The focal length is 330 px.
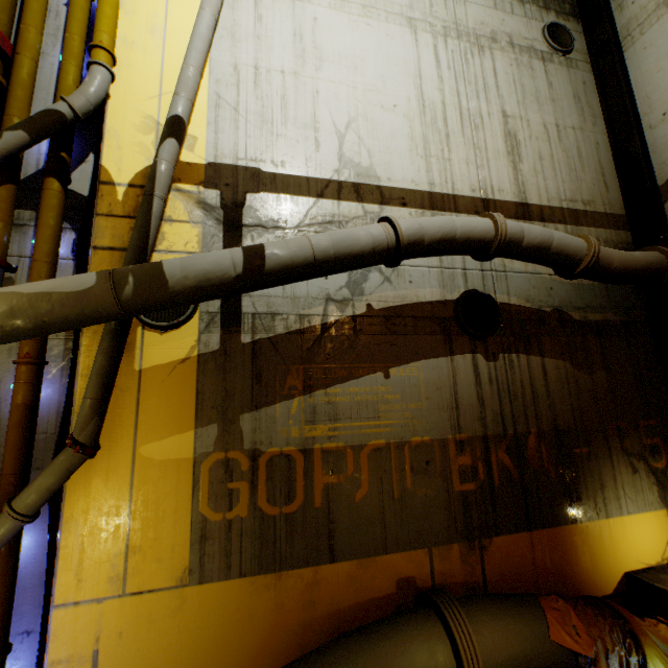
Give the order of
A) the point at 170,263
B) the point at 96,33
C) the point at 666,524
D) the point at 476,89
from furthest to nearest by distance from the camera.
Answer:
the point at 476,89 > the point at 666,524 > the point at 96,33 > the point at 170,263

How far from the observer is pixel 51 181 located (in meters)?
4.36

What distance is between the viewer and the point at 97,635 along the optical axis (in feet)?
11.6

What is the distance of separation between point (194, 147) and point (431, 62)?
485 cm

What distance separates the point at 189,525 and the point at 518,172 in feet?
25.6

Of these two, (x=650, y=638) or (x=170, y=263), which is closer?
(x=170, y=263)

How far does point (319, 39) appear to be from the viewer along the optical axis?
19.2 feet

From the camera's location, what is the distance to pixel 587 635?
3543 millimetres

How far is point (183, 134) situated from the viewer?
14.6 ft

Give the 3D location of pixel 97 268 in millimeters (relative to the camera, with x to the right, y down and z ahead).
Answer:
(-3005, -829, 4246)

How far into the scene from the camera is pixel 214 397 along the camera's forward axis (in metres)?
4.27

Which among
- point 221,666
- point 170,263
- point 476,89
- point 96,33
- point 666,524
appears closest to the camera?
point 170,263

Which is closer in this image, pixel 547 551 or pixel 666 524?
pixel 547 551

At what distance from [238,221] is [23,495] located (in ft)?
12.9

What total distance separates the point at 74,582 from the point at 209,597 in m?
1.41

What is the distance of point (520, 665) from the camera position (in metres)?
3.29

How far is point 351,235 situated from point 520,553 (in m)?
5.06

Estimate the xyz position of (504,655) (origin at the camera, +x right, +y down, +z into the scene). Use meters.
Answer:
(1.68, 3.16, 3.28)

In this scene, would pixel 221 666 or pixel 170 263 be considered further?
pixel 221 666

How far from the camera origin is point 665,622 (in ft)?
14.0

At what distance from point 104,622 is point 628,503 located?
24.5 ft

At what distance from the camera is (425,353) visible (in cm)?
510

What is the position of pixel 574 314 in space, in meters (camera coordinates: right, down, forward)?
(4.29, -0.34, 5.95)
